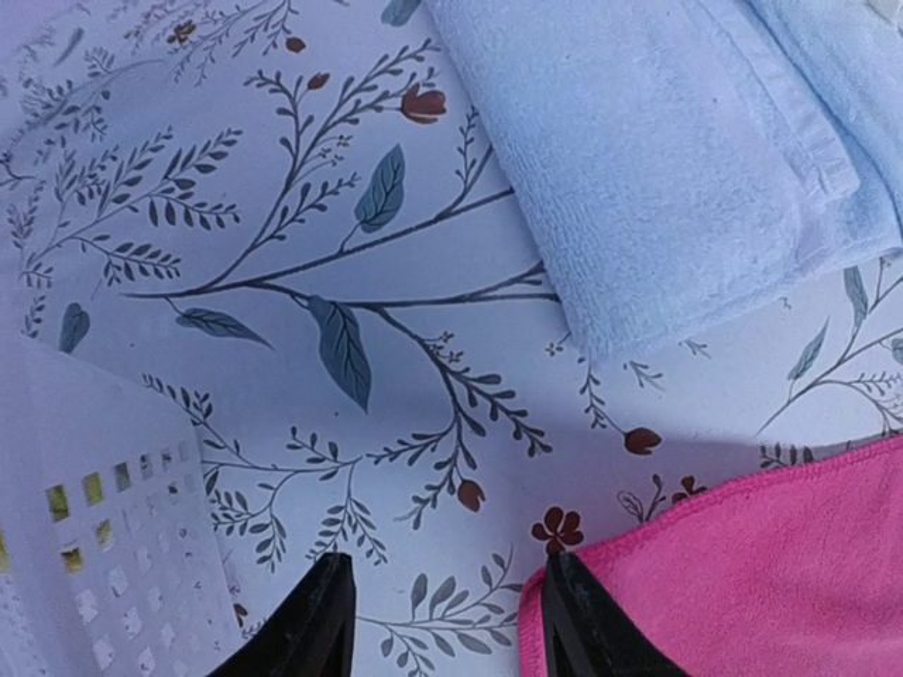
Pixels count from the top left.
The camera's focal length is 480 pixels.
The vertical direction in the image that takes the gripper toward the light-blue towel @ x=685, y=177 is up.
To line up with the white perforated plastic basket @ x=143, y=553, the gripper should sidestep left.
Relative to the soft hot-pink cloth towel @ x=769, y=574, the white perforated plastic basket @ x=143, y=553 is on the left in the image.
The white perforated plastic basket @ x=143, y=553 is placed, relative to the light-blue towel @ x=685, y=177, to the left in this shot.
